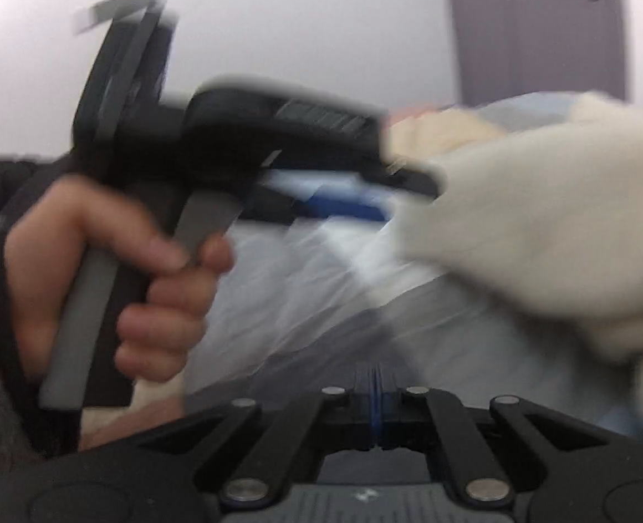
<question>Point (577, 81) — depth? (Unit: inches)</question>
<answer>44.2</answer>
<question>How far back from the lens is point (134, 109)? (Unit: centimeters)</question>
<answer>14.8</answer>
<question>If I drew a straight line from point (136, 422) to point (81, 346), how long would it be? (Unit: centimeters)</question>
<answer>11.9</answer>
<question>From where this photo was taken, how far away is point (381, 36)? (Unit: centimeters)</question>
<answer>162.3</answer>
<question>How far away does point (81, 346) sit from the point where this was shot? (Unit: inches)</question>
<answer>6.3</answer>
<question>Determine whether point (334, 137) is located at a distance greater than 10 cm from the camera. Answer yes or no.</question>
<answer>Yes</answer>
